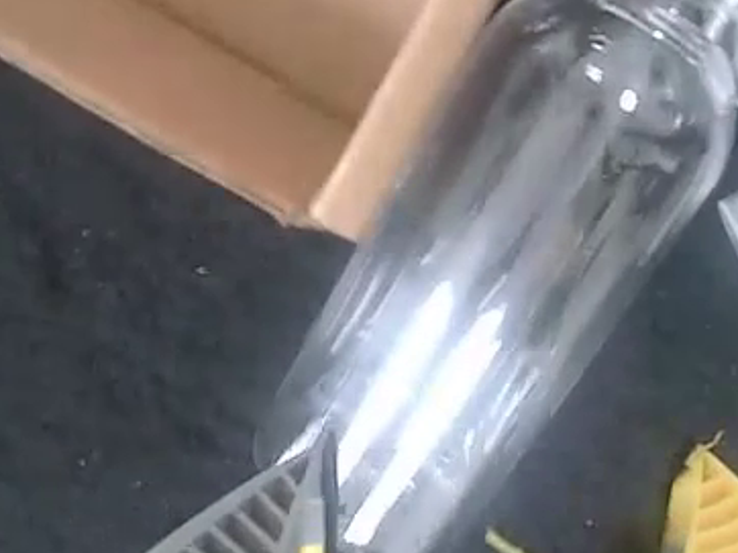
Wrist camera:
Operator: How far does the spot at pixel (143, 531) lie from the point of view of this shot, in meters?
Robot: 0.211 m
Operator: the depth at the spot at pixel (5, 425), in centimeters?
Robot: 21.3 cm
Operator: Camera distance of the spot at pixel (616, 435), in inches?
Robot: 7.2 in
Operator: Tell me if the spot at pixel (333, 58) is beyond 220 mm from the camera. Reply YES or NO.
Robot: NO
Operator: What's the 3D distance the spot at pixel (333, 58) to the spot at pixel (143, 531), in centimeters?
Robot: 11.3 cm
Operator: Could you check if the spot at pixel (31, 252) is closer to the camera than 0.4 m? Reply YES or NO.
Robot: YES
